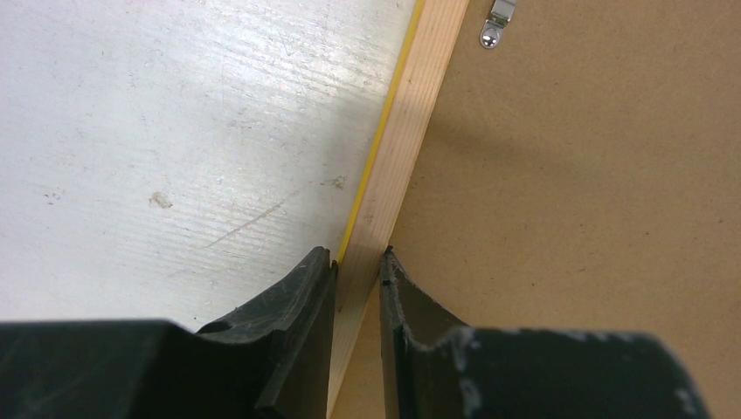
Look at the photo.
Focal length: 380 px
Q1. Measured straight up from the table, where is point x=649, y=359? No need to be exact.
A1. 5 inches

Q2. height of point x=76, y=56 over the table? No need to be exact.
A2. 0 inches

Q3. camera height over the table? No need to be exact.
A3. 6 inches

